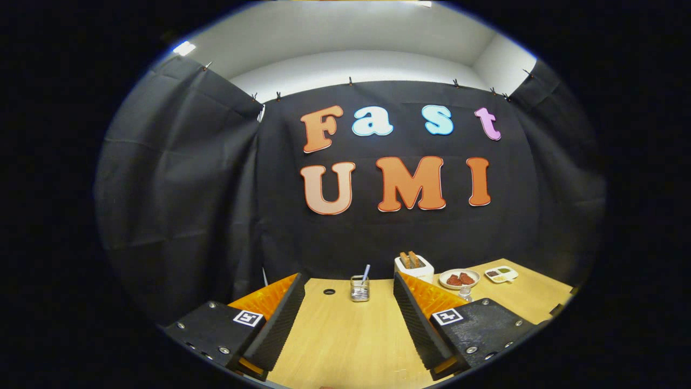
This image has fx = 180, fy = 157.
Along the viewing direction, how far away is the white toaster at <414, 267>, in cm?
approximately 60 centimeters

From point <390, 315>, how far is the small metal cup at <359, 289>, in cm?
approximately 18 centimeters

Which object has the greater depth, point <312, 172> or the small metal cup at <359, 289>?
point <312, 172>

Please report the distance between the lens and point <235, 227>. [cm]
approximately 76 centimeters

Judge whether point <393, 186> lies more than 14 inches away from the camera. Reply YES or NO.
YES

